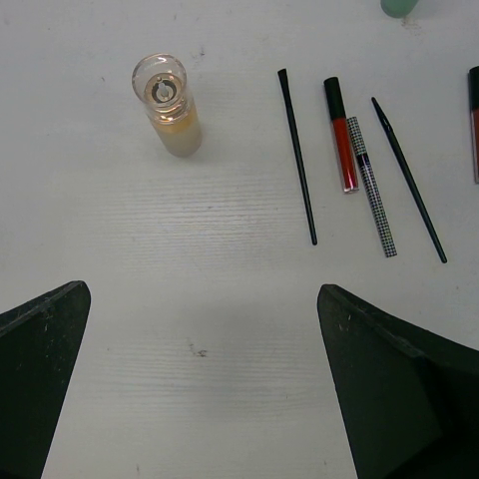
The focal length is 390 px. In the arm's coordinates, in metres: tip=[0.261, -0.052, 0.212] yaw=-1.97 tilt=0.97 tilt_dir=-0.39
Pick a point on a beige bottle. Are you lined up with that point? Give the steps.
Beige bottle: at (169, 114)
Going straight down, the gripper lands at: (214, 284)
Offset right in the picture ~ -0.029 m
Offset up in the picture ~ 0.115 m
Picture right, in the arm's axes = (cos(yaw), sin(yaw)) = (cos(-1.97), sin(-1.97)) = (-0.389, -0.921)
Picture up, in the arm's axes = (-sin(yaw), cos(yaw)) = (0.921, -0.389)
Move = offset right * picture right + offset up * picture up = -0.029 * (-0.389, -0.921) + 0.115 * (0.921, -0.389) = (0.117, -0.018) m
Goal = tip + move = (0.261, -0.052) + (0.117, -0.018) = (0.378, -0.070) m
Length of the move = sqrt(0.117**2 + (-0.018)**2) = 0.118 m
Lined up (within 0.02 m)? 0.118 >= 0.02, so no
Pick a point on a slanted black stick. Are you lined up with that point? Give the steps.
Slanted black stick: at (410, 180)
Going straight down, the gripper lands at: (214, 284)
Offset right in the picture ~ 0.174 m
Offset up in the picture ~ 0.094 m
Picture right, in the arm's axes = (cos(yaw), sin(yaw)) = (cos(-1.97), sin(-1.97)) = (-0.389, -0.921)
Picture up, in the arm's axes = (-sin(yaw), cos(yaw)) = (0.921, -0.389)
Move = offset right * picture right + offset up * picture up = 0.174 * (-0.389, -0.921) + 0.094 * (0.921, -0.389) = (0.019, -0.197) m
Goal = tip + move = (0.261, -0.052) + (0.019, -0.197) = (0.280, -0.249) m
Length of the move = sqrt(0.019**2 + (-0.197)**2) = 0.198 m
Lined up (within 0.02 m)? 0.198 >= 0.02, so no
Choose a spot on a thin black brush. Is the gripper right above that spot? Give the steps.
Thin black brush: at (298, 159)
Going straight down, the gripper lands at: (214, 284)
Offset right in the picture ~ 0.075 m
Offset up in the picture ~ 0.112 m
Picture right, in the arm's axes = (cos(yaw), sin(yaw)) = (cos(-1.97), sin(-1.97)) = (-0.389, -0.921)
Picture up, in the arm's axes = (-sin(yaw), cos(yaw)) = (0.921, -0.389)
Move = offset right * picture right + offset up * picture up = 0.075 * (-0.389, -0.921) + 0.112 * (0.921, -0.389) = (0.074, -0.113) m
Goal = tip + move = (0.261, -0.052) + (0.074, -0.113) = (0.335, -0.165) m
Length of the move = sqrt(0.074**2 + (-0.113)**2) = 0.135 m
Lined up (within 0.02 m)? 0.135 >= 0.02, so no
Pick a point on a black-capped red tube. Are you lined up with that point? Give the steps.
Black-capped red tube: at (341, 135)
Going straight down, the gripper lands at: (214, 284)
Offset right in the picture ~ 0.112 m
Offset up in the picture ~ 0.132 m
Picture right, in the arm's axes = (cos(yaw), sin(yaw)) = (cos(-1.97), sin(-1.97)) = (-0.389, -0.921)
Picture up, in the arm's axes = (-sin(yaw), cos(yaw)) = (0.921, -0.389)
Move = offset right * picture right + offset up * picture up = 0.112 * (-0.389, -0.921) + 0.132 * (0.921, -0.389) = (0.078, -0.155) m
Goal = tip + move = (0.261, -0.052) + (0.078, -0.155) = (0.339, -0.207) m
Length of the move = sqrt(0.078**2 + (-0.155)**2) = 0.174 m
Lined up (within 0.02 m)? 0.174 >= 0.02, so no
